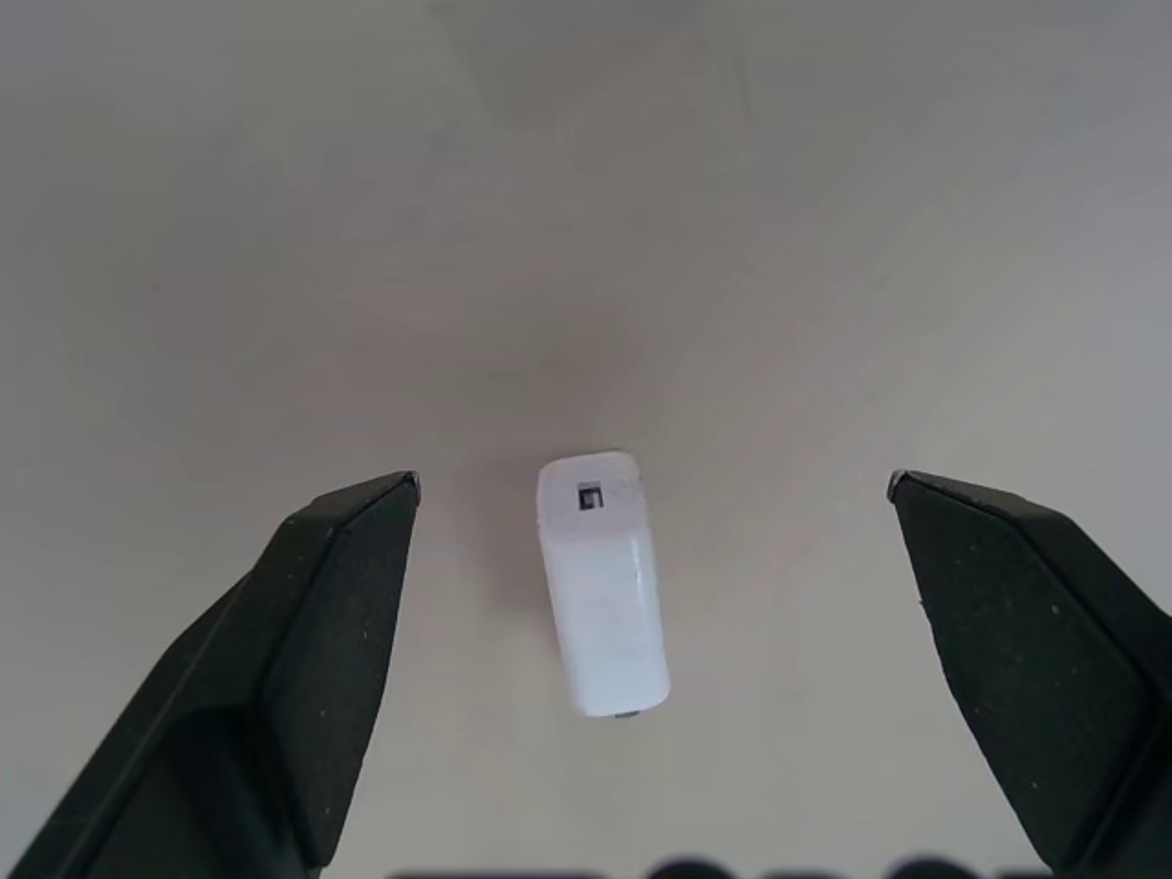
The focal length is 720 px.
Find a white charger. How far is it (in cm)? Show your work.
Position in the image: (605, 581)
Edges: (582, 454), (622, 715)
Size in the image = sqrt((622 - 582)**2 + (715 - 454)**2) = 264 px
True size ~ 5.5 cm
Depth = focal length * true size / size in the image = 720 * 5.5 / 264 = 15.0 cm
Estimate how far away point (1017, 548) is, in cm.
7.4
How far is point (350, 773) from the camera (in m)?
0.075
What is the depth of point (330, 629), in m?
0.070
